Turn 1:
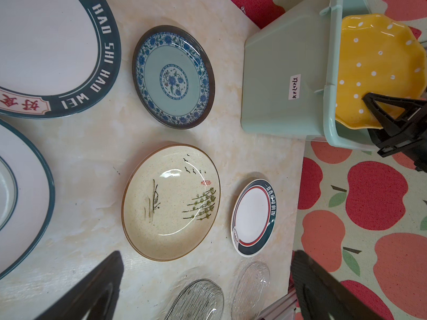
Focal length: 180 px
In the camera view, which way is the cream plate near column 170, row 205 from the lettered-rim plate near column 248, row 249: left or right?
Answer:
left
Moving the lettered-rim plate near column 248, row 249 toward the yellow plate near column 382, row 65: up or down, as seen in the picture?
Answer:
up
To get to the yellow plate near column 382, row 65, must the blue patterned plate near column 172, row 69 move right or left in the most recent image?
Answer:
right
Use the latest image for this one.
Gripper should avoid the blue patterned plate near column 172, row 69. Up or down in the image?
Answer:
down
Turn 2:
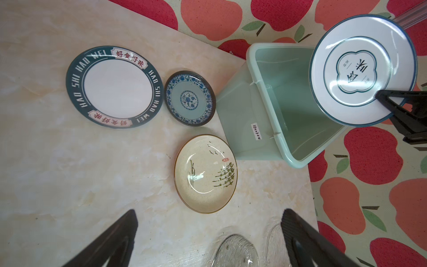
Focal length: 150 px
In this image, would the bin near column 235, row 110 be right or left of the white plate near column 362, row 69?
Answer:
left
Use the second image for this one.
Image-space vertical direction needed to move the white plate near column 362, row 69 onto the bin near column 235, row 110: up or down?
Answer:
down
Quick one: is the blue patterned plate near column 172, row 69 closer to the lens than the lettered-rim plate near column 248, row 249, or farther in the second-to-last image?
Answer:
closer
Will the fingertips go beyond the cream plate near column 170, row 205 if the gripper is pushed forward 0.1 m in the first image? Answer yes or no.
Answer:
no
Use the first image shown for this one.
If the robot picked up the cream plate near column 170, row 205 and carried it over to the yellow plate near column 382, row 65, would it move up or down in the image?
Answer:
up
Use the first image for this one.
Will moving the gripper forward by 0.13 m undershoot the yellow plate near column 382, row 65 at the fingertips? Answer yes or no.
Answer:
yes
